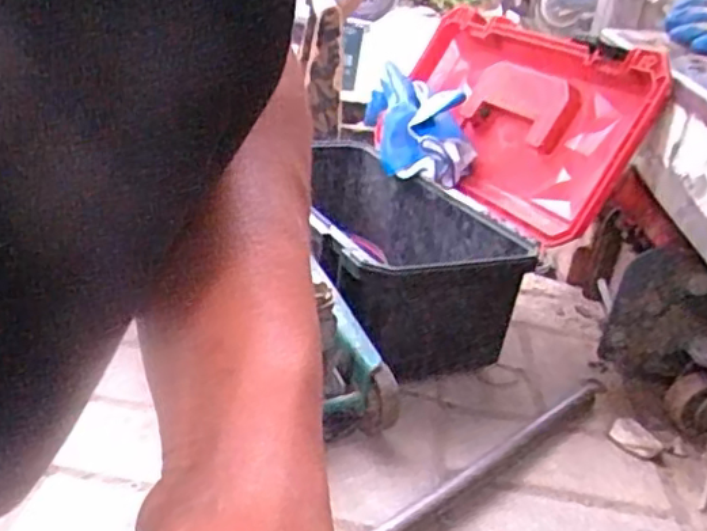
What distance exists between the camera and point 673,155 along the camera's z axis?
0.697 metres

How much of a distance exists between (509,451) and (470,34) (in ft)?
1.781

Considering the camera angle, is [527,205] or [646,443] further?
[527,205]

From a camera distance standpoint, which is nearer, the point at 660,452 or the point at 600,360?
the point at 660,452

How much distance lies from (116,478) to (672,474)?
0.468 metres

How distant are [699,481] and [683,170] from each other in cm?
26.3

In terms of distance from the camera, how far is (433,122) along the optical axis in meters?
0.903

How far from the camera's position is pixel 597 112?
0.802 metres

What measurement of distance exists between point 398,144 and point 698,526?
0.515 meters

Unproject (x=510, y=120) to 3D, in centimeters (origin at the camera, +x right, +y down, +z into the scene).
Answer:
(17.5, -16.2, 88.3)

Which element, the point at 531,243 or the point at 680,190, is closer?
the point at 680,190

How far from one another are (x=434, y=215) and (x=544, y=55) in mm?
210

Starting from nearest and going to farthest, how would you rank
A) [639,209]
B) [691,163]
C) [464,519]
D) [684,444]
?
1. [464,519]
2. [691,163]
3. [684,444]
4. [639,209]

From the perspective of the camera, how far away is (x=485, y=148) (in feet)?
2.974

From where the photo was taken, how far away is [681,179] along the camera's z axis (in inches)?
26.11

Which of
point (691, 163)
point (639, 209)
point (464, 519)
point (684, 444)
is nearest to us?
point (464, 519)

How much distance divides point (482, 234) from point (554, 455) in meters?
0.241

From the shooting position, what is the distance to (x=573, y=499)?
0.635 m

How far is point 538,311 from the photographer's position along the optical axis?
0.963 meters

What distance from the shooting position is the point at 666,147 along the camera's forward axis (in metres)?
0.712

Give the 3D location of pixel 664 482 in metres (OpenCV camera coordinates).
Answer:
(0.261, 0.184, 0.667)

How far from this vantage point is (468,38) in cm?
98.5

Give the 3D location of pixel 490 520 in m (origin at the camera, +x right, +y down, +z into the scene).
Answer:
(0.104, 0.196, 0.593)
